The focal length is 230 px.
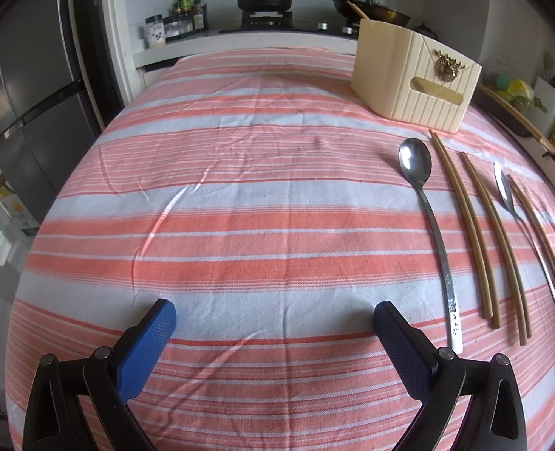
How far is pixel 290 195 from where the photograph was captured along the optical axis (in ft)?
0.50

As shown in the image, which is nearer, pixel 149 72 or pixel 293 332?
pixel 293 332

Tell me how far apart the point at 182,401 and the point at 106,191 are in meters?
0.17

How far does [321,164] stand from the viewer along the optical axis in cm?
17.6

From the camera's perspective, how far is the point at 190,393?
0.08 metres

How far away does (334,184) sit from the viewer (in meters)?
0.16

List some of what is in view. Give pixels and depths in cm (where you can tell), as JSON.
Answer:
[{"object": "small spoon", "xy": [507, 195]}, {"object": "cream ribbed utensil holder", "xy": [416, 85], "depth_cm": 20.6}, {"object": "grey fridge", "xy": [30, 99]}, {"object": "large metal spoon", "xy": [429, 221], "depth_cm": 14.5}, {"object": "striped tablecloth", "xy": [238, 221], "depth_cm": 13.9}]

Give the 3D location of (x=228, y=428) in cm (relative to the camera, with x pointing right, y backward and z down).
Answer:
(-2.0, -6.9, 8.5)

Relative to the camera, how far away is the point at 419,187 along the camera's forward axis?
0.549ft

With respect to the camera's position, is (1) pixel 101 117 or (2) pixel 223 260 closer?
(2) pixel 223 260

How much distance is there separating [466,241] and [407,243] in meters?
0.06

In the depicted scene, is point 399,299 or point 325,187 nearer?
point 399,299

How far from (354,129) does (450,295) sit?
0.18 m

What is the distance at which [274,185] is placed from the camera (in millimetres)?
160

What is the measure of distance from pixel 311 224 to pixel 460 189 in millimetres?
154

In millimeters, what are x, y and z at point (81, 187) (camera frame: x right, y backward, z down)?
(-183, -159, -39)

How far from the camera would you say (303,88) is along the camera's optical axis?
28.2 cm

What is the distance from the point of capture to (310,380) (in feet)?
0.28
